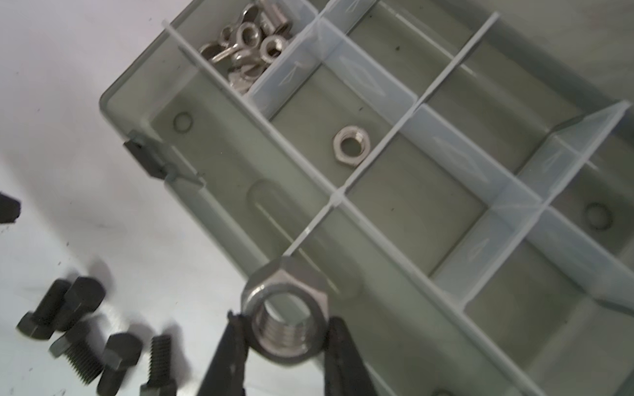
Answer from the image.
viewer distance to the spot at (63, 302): 8.8 in
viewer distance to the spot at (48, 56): 9.6 in
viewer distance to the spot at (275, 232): 8.9 in
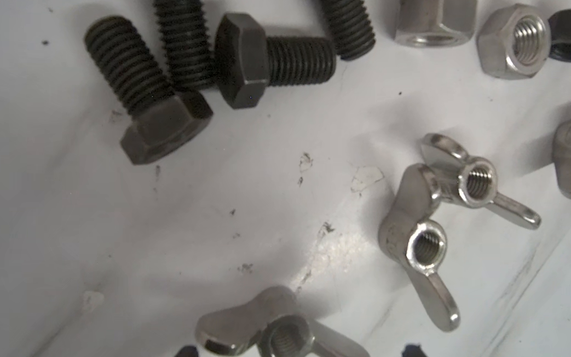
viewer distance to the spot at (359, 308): 5.5 in
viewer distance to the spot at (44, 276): 4.3 in
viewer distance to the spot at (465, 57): 5.4 in
